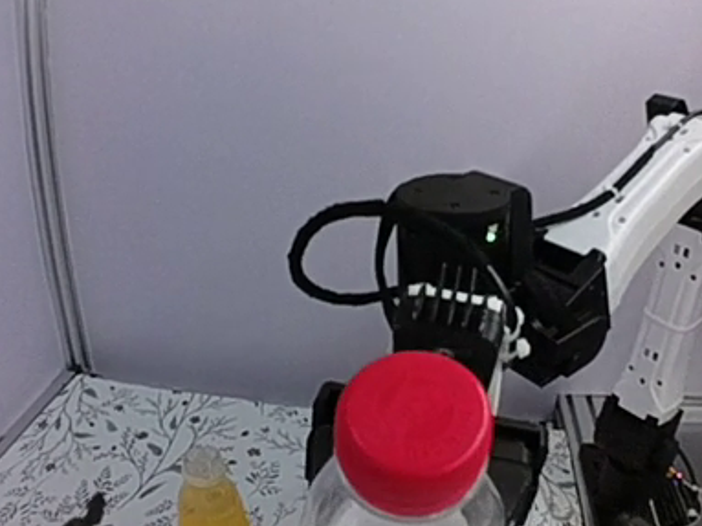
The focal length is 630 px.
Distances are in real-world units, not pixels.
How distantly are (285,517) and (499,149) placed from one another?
486 millimetres

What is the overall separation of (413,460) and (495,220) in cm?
19.2

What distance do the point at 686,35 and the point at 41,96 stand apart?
834 mm

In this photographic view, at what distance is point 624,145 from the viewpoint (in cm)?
69.3

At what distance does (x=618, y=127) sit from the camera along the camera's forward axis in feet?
2.253

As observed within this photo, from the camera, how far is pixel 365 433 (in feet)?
0.395

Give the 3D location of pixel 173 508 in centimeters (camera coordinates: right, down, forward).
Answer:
(-19.6, 27.3, 64.0)

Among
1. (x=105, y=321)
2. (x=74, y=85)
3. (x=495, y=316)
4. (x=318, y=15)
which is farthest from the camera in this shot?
(x=105, y=321)

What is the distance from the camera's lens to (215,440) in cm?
75.7

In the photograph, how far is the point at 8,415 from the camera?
76.1cm

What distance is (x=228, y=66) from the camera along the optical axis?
28.80 inches

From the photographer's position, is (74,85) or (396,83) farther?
(74,85)

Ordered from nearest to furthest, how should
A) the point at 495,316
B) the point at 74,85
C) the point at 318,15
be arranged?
the point at 495,316 < the point at 318,15 < the point at 74,85

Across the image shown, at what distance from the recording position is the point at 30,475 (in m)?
0.666

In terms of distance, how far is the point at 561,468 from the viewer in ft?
2.320

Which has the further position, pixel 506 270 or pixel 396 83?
pixel 396 83

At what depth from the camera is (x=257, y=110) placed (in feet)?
2.456

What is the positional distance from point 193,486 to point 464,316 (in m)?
0.300

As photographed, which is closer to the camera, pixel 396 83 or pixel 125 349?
pixel 396 83

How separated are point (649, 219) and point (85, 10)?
0.715 m

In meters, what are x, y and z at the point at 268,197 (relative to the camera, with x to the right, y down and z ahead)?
(-0.105, -0.084, 0.789)

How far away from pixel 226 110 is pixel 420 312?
61.1cm

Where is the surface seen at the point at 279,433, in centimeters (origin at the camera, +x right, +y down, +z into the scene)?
(-9.1, 21.8, 77.6)
